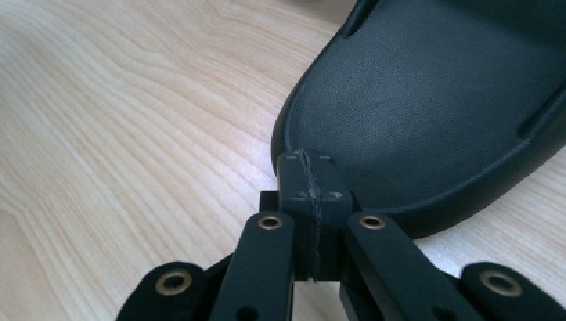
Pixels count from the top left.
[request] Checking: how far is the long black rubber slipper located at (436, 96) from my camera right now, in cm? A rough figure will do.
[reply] Somewhere near 10 cm.
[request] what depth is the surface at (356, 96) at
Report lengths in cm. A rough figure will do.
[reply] Approximately 11 cm.
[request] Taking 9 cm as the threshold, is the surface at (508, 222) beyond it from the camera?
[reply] yes
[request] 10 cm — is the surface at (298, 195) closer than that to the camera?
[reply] yes
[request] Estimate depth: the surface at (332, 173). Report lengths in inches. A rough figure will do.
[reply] Looks like 3 in.
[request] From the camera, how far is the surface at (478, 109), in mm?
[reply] 93 mm, roughly.
